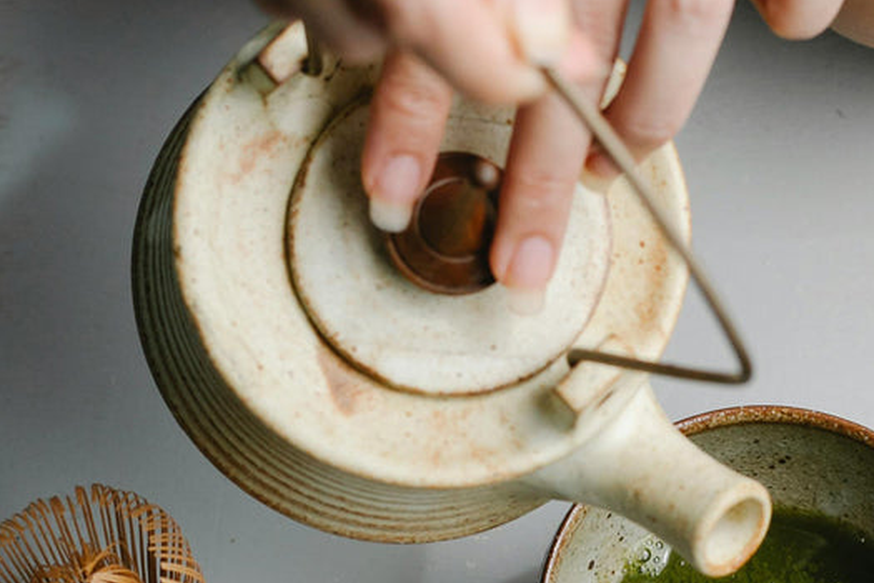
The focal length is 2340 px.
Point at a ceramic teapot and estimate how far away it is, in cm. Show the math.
Pixel: (398, 347)
Endpoints: (148, 194), (761, 527)
Apparent size = √((761 − 148)² + (527 − 194)²) = 698 px
Actual size ≈ 16.2 cm
Depth = focal length × actual size ÷ apparent size = 2340 × 16.2 ÷ 698 = 54.3 cm
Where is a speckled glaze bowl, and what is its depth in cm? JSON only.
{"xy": [803, 485], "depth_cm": 70.1}
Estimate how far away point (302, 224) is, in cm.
53.6
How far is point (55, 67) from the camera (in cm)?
78.1
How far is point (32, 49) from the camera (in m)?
0.784
